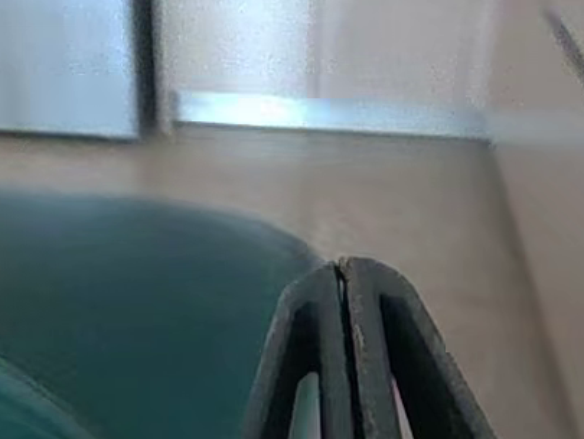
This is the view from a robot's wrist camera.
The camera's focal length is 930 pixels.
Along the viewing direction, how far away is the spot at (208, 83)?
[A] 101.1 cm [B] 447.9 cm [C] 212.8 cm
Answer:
C
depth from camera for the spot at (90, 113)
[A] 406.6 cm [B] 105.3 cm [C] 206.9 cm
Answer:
C
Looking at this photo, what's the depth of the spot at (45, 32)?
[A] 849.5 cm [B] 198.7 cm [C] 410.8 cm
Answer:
B
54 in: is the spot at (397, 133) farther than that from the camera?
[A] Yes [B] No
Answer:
A
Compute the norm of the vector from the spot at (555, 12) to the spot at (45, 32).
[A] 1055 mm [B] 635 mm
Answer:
A
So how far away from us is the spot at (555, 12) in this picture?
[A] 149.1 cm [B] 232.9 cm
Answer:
A
